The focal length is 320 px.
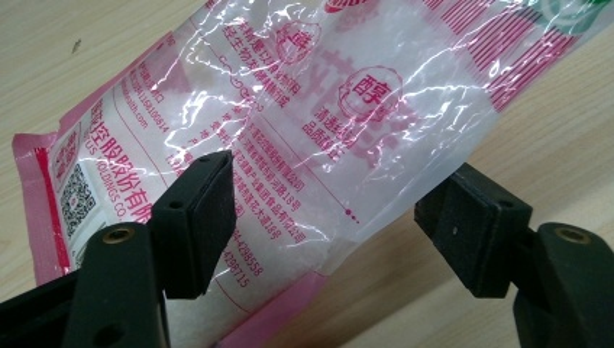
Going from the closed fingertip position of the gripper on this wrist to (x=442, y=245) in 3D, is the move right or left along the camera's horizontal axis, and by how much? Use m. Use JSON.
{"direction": "right", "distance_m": 0.026}

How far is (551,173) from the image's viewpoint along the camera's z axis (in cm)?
11.5

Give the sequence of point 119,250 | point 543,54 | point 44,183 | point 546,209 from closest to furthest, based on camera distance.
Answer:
1. point 119,250
2. point 543,54
3. point 546,209
4. point 44,183

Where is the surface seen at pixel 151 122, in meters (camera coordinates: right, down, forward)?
(-0.059, -0.020, 0.118)

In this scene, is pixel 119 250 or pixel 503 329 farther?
pixel 503 329

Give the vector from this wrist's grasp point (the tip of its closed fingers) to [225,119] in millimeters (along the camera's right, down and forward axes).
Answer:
(-40, -22, 4)

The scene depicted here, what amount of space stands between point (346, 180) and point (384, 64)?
3.8 centimetres

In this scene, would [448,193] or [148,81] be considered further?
[148,81]

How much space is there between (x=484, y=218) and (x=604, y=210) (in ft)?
0.240

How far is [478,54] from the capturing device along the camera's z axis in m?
0.087

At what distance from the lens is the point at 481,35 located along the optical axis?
0.288ft

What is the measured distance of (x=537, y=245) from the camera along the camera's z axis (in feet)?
0.203

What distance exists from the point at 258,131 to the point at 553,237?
0.086 m

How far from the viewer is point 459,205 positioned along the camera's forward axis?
0.076 meters

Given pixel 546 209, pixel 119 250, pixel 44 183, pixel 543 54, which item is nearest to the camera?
pixel 119 250

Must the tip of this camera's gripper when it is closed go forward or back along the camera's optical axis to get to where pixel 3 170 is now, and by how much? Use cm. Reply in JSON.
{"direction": "forward", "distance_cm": 7.7}

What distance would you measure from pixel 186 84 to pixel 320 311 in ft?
0.319

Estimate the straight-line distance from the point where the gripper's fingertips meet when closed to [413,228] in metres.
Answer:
0.036

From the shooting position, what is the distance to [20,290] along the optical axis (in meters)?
0.146

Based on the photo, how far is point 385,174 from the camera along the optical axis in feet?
0.259

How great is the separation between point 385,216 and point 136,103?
102mm

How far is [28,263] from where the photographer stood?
0.501ft

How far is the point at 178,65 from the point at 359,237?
0.092 metres

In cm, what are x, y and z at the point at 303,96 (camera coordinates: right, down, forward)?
(-0.1, -2.6, 10.5)

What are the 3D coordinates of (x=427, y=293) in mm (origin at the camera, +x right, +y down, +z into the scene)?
(41, 41, 107)

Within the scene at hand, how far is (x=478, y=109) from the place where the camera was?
85 mm

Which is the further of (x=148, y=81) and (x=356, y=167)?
(x=148, y=81)
